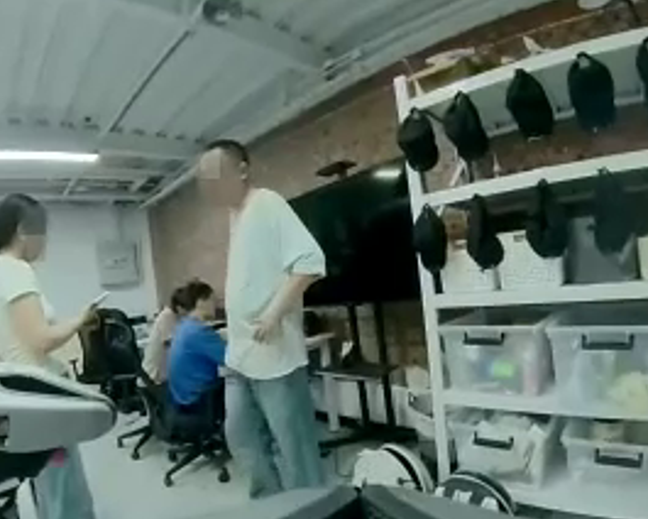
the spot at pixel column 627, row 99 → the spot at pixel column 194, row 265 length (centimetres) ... 420
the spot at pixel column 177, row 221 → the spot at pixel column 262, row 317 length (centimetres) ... 363
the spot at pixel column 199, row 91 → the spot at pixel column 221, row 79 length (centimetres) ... 26
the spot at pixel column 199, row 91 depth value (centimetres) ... 302
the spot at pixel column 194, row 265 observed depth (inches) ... 168
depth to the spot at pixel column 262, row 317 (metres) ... 1.39
